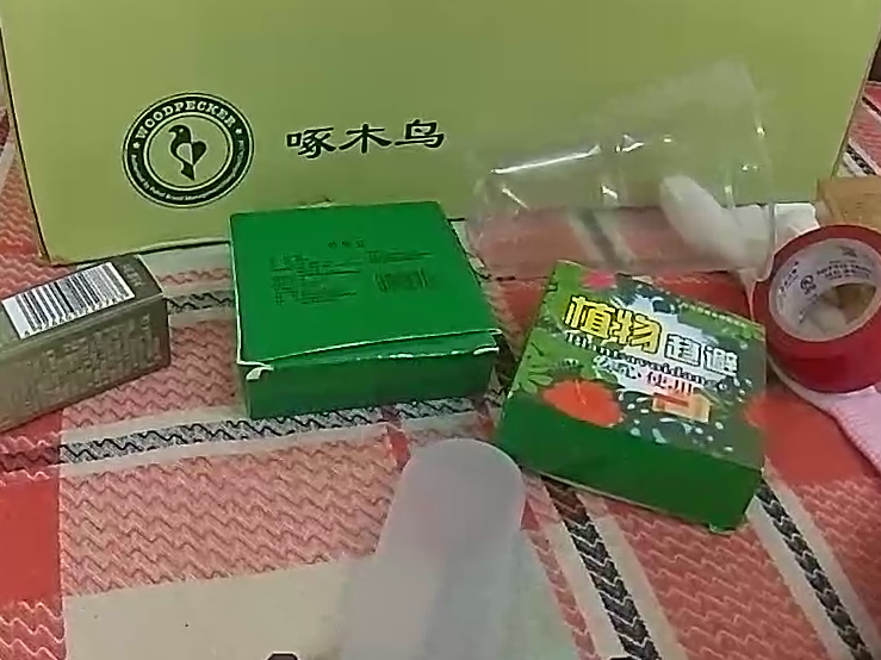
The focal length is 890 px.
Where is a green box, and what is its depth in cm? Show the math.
Pixel: (633, 390)
Edges: (522, 353), (757, 432)
Size in pixels = √((757 − 522)² + (432 − 353)²) = 248 px
True size ≈ 5.7 cm
Distance = focal length × true size / size in pixels = 890 × 5.7 / 248 = 20.5 cm
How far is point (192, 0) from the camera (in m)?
0.192
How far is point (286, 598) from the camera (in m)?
0.175
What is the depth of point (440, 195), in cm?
26.2
